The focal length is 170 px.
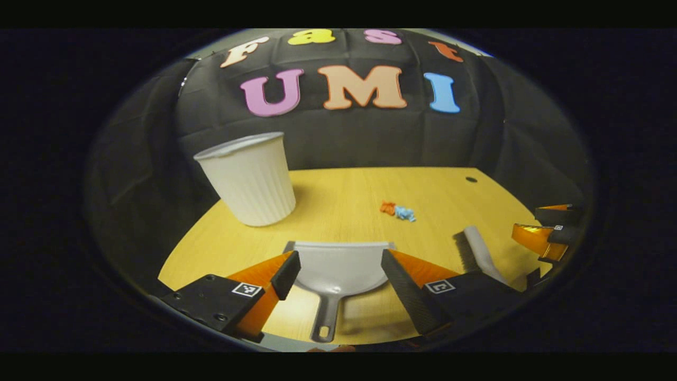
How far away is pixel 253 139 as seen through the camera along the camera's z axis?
360 mm

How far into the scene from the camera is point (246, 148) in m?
0.23

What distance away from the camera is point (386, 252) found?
128 millimetres

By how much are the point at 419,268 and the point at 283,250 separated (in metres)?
0.24

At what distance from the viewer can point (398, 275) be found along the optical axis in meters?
0.10

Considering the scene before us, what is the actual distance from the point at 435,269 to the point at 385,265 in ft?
0.15

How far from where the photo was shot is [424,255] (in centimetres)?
24.1

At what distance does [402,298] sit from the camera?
0.271 ft

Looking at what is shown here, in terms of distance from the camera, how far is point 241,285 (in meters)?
0.07

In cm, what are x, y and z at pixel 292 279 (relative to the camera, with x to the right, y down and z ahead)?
(-3.5, 7.7, 11.5)

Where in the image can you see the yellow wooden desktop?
[349,190]

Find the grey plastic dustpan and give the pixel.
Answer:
(338, 264)

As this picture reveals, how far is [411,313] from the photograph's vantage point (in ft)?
0.21

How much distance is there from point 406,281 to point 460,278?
0.110 feet

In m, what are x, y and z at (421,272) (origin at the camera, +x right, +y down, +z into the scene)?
(0.053, 0.057, 0.087)
